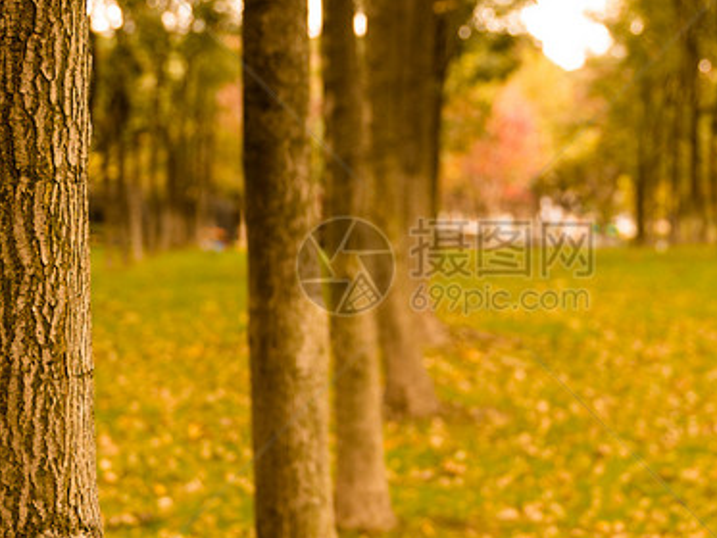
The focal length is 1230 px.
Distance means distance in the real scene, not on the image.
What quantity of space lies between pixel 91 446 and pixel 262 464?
399 cm

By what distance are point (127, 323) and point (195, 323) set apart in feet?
3.62

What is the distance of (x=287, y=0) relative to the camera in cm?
778

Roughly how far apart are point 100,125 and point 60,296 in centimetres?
3513

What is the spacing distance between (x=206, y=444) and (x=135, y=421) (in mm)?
1162

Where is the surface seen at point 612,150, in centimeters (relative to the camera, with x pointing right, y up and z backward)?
(1235, 575, -5933)

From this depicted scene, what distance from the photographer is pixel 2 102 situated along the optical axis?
11.9 feet

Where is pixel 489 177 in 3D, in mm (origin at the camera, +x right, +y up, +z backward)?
(7463, 5204, -69955)

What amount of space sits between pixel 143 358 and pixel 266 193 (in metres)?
11.2

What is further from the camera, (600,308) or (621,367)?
(600,308)

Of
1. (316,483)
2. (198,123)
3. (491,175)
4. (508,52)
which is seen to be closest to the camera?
(316,483)

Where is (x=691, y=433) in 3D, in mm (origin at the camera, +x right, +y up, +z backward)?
(4303, -2128, -15712)

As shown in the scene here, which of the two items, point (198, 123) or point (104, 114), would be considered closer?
point (104, 114)

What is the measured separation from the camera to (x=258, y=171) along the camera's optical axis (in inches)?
302

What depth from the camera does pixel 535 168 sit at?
6784 cm

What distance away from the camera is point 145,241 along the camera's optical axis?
6412 cm

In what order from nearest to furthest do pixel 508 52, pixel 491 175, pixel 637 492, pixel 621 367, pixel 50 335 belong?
pixel 50 335
pixel 637 492
pixel 621 367
pixel 508 52
pixel 491 175

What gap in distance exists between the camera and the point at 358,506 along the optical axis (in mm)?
11609

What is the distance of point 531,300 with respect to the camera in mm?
24380

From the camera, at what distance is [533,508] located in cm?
1294

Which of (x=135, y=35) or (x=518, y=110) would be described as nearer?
(x=135, y=35)

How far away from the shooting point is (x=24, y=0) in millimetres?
3630

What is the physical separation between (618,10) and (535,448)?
126 ft
